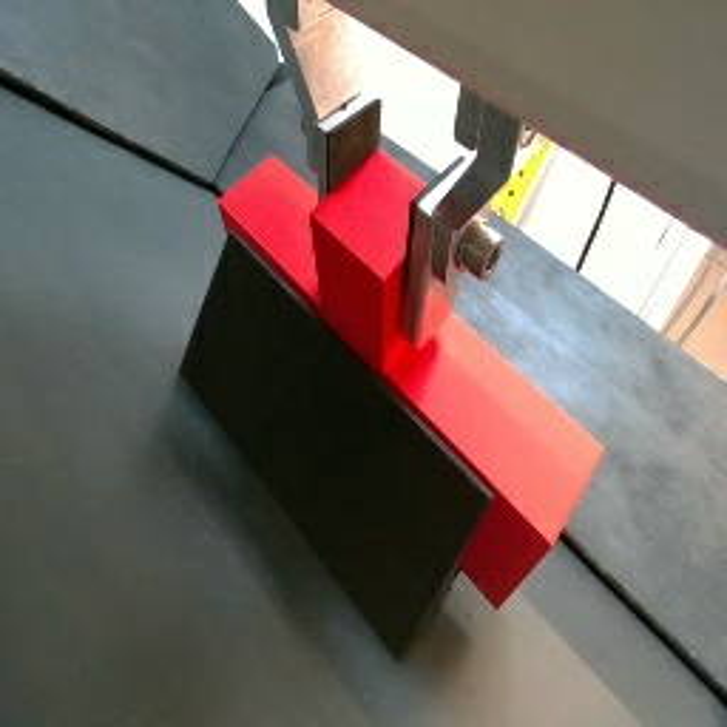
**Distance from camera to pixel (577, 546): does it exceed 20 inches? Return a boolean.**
false

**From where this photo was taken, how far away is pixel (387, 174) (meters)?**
0.138 meters

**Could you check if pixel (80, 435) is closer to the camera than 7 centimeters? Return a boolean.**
false

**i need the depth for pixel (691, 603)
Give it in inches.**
11.7 inches

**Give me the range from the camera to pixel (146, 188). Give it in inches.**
13.9 inches

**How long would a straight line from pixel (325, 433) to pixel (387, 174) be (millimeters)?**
66 millimeters

